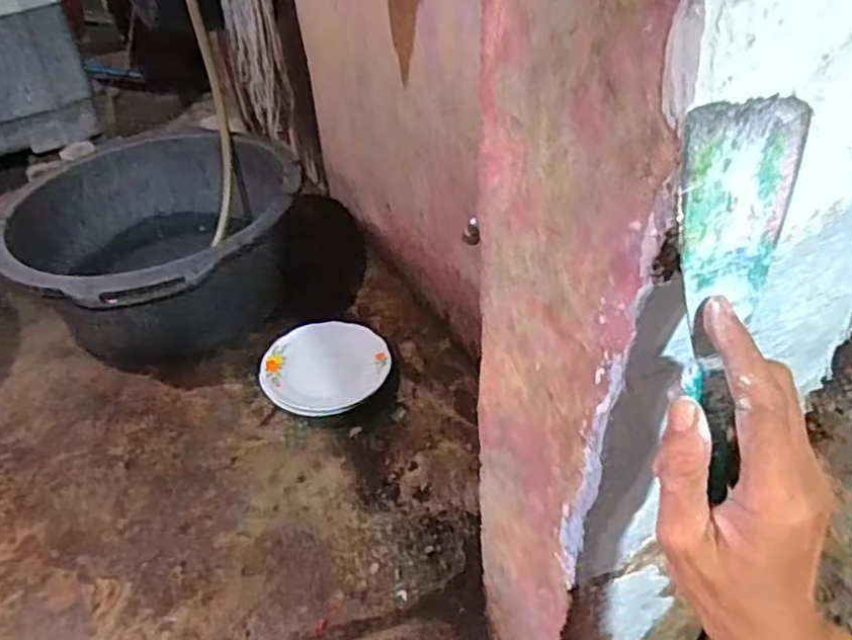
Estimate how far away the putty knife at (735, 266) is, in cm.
27.2
